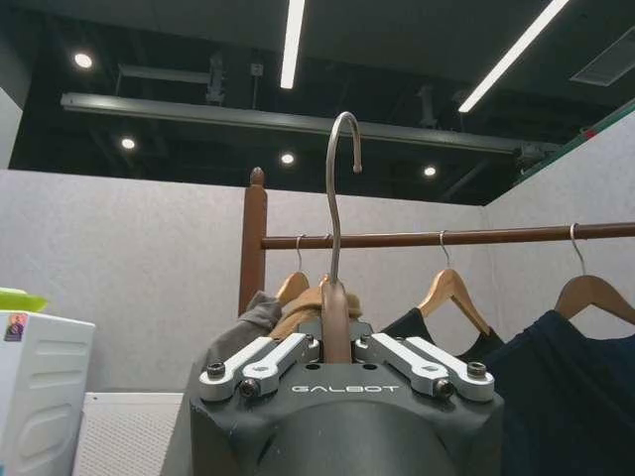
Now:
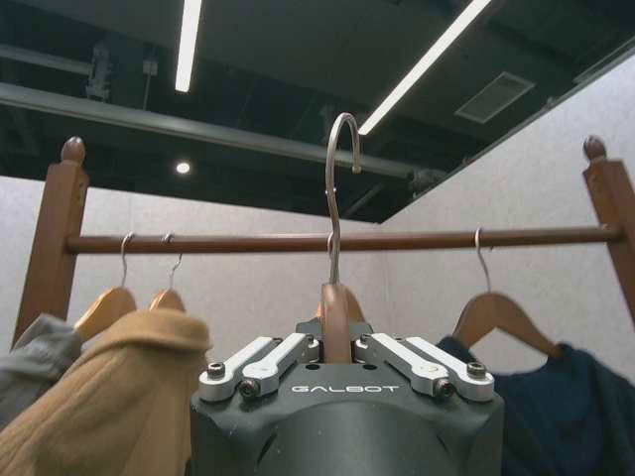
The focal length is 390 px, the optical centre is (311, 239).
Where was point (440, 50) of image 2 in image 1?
[551, 15]
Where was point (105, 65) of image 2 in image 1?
[220, 73]
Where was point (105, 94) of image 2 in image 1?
[221, 98]
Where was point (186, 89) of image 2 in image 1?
[290, 86]
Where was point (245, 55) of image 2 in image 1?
[344, 48]
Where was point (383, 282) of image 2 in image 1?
[488, 264]
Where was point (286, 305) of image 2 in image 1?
[392, 286]
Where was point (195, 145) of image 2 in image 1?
[300, 136]
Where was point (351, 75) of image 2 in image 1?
[451, 54]
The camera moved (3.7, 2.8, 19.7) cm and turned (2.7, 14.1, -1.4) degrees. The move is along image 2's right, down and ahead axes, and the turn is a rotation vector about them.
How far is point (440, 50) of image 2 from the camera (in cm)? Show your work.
In image 1: (551, 15)
Lens distortion: small
With the camera's turn undone = (551, 15) rotated by (-2.7, -14.1, 1.4) degrees = (435, 65)
Parallax in y = 65 − 50 = 15 px
Pixels from centre = 65 − 239 = -174 px
Depth = (focal length × move down − pixels from centre × move ahead) ÷ parallax = (390 × 2.8 − (-174) × 19.7) ÷ 15 = (1092 − (-3427.8)) ÷ 15 = 4519.8 ÷ 15 = 301.3 cm
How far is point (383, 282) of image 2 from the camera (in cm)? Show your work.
In image 1: (488, 264)
Lens distortion: small
With the camera's turn undone = (488, 264) rotated by (-2.7, -14.1, 1.4) degrees = (382, 283)
Parallax in x = 382 − 383 = -1 px, too small to triangulate
Depth by eye ≈ 248.3 cm
